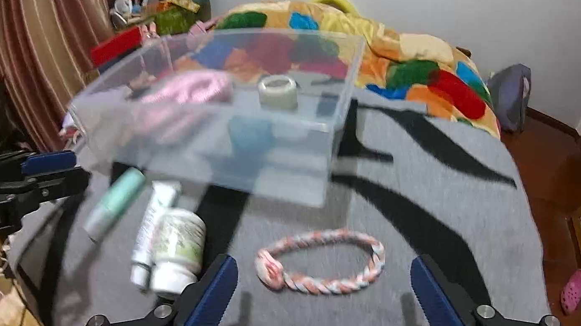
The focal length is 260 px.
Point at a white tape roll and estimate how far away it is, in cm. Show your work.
Location: (278, 89)
Edges: (258, 93), (297, 93)
Apparent size = 297 - 258 = 39 px
Real size ≈ 3.7 cm
Depth = focal length · real size / apparent size = 260 · 3.7 / 39 = 24.7 cm
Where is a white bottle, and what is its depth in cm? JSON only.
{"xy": [177, 249], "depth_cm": 12.1}
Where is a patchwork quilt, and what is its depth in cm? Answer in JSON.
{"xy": [411, 57], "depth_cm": 63.6}
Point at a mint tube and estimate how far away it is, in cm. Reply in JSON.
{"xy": [115, 203], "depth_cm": 15.7}
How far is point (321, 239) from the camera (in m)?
0.156
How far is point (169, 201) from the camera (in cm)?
16.4
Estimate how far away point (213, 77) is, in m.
0.248
